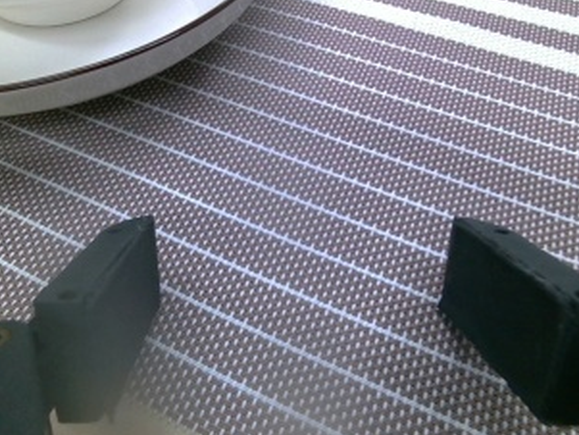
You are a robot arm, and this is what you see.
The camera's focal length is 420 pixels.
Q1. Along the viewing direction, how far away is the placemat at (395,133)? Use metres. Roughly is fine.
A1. about 0.13 metres

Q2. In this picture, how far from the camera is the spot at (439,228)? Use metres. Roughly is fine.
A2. about 0.12 metres

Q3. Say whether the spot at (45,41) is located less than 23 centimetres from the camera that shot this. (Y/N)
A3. Y

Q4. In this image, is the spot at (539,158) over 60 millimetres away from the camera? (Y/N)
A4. Y

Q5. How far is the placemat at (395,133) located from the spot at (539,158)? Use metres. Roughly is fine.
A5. about 0.04 metres

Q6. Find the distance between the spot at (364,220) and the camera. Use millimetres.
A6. about 119 millimetres

